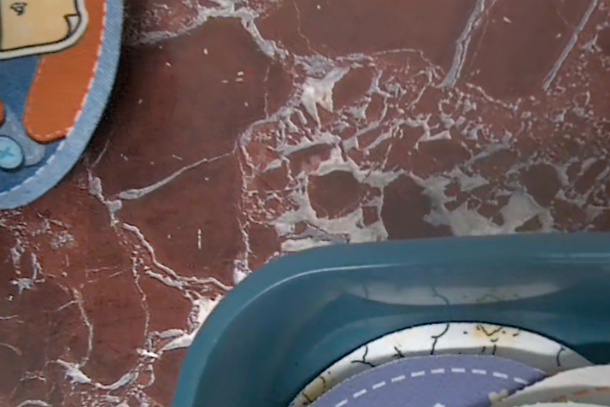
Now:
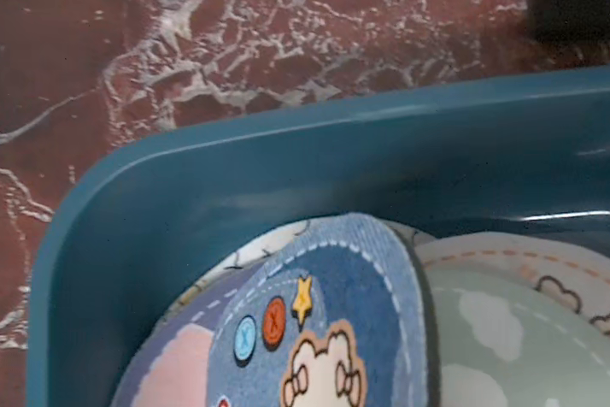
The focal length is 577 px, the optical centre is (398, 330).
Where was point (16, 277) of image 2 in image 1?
[135, 338]
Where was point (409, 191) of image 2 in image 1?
[567, 312]
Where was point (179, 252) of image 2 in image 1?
[311, 344]
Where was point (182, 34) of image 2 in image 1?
[324, 105]
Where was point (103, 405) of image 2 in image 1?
out of view
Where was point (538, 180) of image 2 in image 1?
out of view
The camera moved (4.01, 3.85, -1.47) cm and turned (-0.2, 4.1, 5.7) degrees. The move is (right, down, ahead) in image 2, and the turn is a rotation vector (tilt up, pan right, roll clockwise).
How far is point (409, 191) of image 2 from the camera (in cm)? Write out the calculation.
Same point in image 1: (567, 312)
Lens distortion: small, but non-square pixels can throw off triangulation
Depth by eye ≈ 22.5 cm
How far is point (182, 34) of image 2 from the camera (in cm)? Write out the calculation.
Same point in image 1: (324, 105)
Lens distortion: small, but non-square pixels can throw off triangulation
Depth by eye ≈ 27.0 cm
